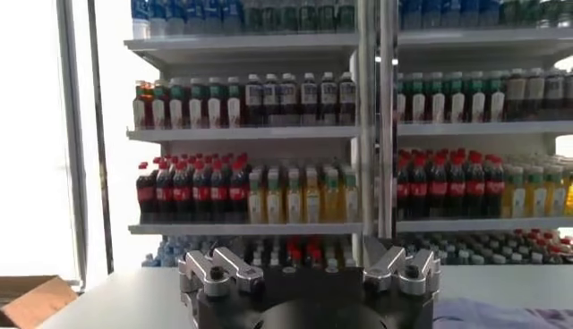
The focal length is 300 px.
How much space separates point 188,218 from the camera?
1.133 m

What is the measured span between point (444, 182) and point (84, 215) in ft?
6.577

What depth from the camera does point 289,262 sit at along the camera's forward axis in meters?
1.139

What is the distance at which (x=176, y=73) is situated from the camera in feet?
4.715

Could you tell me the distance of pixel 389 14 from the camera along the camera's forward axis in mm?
956

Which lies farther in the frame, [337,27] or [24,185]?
[24,185]

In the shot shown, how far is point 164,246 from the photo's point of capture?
1296 mm

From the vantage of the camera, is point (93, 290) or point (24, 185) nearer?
point (93, 290)

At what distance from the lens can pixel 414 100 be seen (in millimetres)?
1103

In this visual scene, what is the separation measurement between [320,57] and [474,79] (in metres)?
0.604

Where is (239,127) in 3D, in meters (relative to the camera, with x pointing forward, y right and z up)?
(1.121, -0.178, 0.159)

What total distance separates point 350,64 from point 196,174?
782 mm

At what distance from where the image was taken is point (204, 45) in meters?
1.096

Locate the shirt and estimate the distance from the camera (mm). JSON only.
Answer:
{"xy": [501, 314], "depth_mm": 396}

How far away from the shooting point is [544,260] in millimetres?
1101

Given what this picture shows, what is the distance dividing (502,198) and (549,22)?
69.2 cm

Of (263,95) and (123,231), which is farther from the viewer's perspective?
(123,231)

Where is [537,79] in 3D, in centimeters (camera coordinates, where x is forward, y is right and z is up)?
(108.4, 93.0, 33.4)
